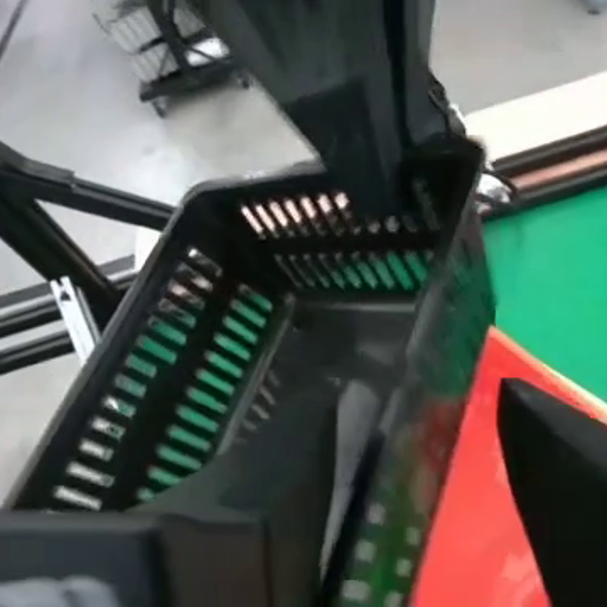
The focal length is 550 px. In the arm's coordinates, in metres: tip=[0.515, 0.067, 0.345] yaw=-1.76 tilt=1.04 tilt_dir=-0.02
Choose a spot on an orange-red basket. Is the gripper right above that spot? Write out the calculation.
Orange-red basket: pixel (476, 506)
Where the gripper would land: (415, 400)
Offset right in the image ≈ -0.004 m
Offset up in the image ≈ 0.037 m (measured parallel to the ground, though from here the point appears below the landing spot)
Image right, in the arm's axes = (cos(yaw), sin(yaw)) = (cos(-1.76), sin(-1.76)) = (-0.188, -0.982)
Image up, in the arm's axes = (-sin(yaw), cos(yaw)) = (0.982, -0.188)
Move = offset right * image right + offset up * image up = -0.004 * (-0.188, -0.982) + 0.037 * (0.982, -0.188) = (0.037, -0.003) m
Target = tip + move = (0.515, 0.067) + (0.037, -0.003) = (0.552, 0.064) m
Distance to move = sqrt(0.037^2 + (-0.003)^2) = 0.037 m
Lined up (within 0.02 m)? 0.037 >= 0.02, so no
